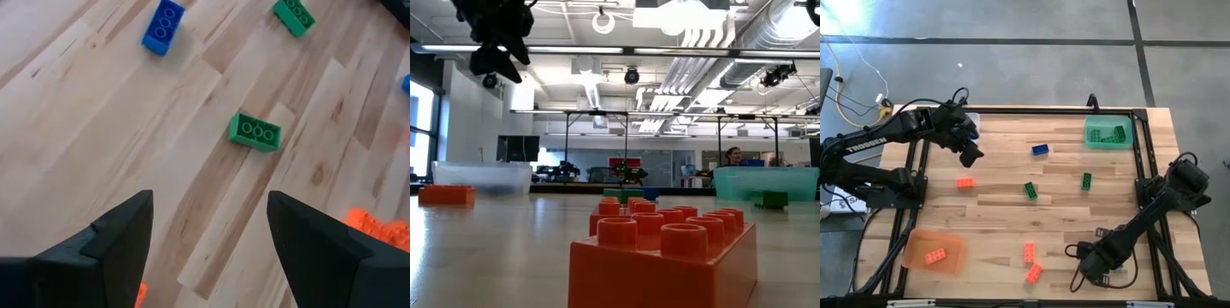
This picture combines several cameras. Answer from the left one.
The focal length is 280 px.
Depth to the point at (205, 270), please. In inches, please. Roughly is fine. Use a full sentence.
The camera is separated from the point at (205, 270) by 13 inches.
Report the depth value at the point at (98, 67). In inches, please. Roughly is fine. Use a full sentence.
The point at (98, 67) sits 13 inches from the camera.
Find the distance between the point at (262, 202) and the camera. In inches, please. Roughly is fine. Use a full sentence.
The distance from the camera to the point at (262, 202) is 14 inches.
